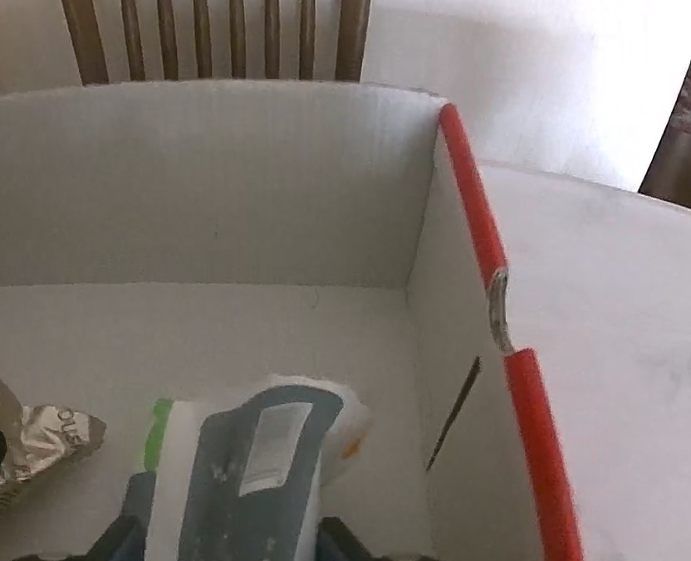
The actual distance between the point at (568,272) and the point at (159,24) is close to seventy-seven centimetres.
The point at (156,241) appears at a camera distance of twenty-seven centimetres.
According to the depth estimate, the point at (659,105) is one hundred five centimetres from the camera.
